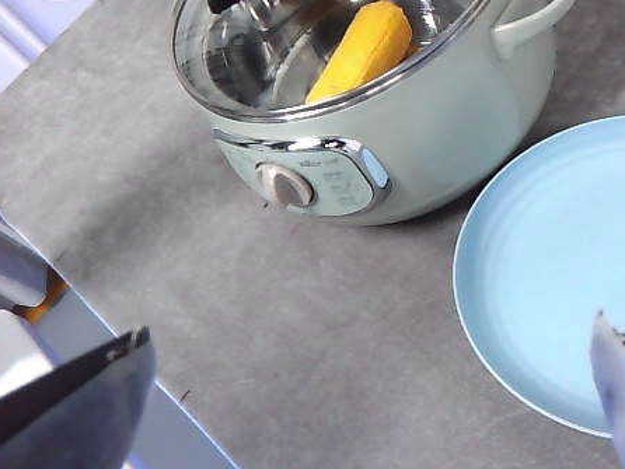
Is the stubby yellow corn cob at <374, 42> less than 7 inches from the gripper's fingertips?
No

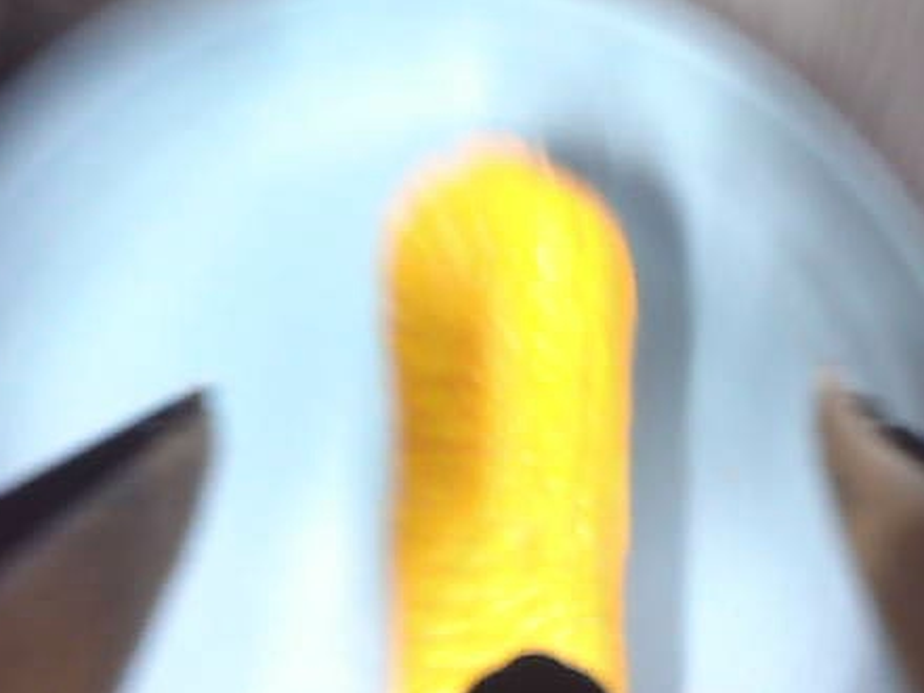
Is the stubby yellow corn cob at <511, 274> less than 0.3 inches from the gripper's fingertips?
No

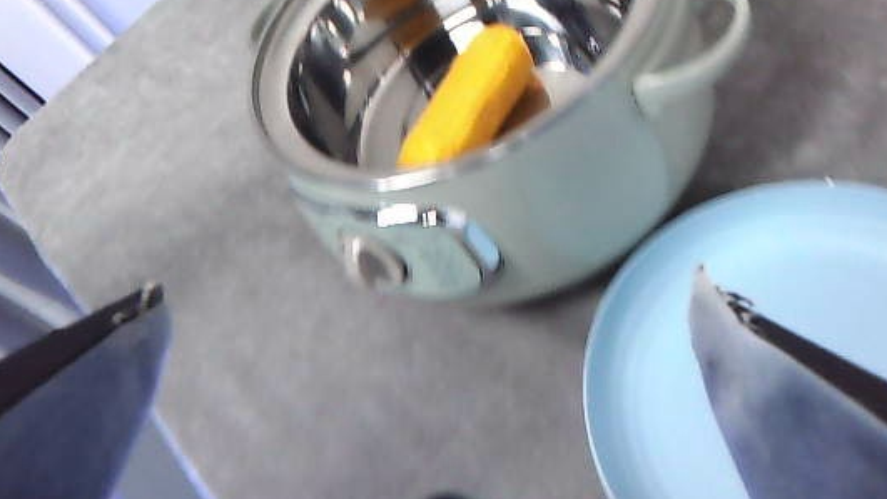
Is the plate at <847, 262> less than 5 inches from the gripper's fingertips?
No

